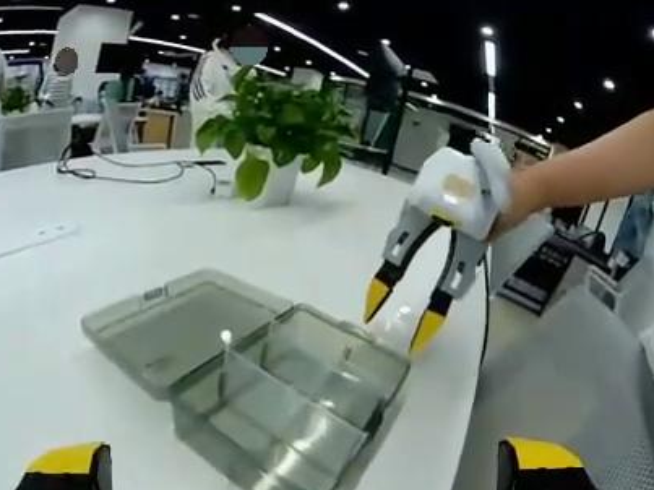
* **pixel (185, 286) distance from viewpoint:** 0.327 m
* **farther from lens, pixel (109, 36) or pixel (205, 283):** pixel (109, 36)
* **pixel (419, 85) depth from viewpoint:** 5.211 m
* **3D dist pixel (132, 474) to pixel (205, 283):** 0.220 m
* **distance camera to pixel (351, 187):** 1.267 m
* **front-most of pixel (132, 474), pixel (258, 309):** pixel (132, 474)
